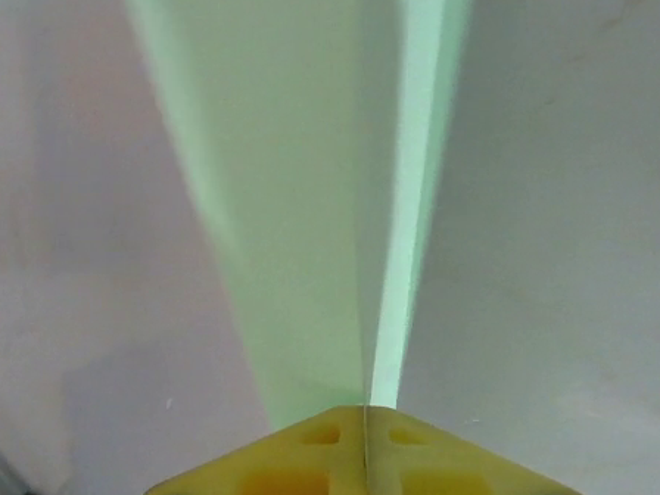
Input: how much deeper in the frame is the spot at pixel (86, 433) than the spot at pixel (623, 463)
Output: 0.231 m
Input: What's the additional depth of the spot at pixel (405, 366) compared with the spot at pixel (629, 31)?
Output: 0.064 m
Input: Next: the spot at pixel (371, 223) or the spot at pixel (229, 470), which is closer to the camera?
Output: The spot at pixel (229, 470)
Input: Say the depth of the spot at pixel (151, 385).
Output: 0.302 m
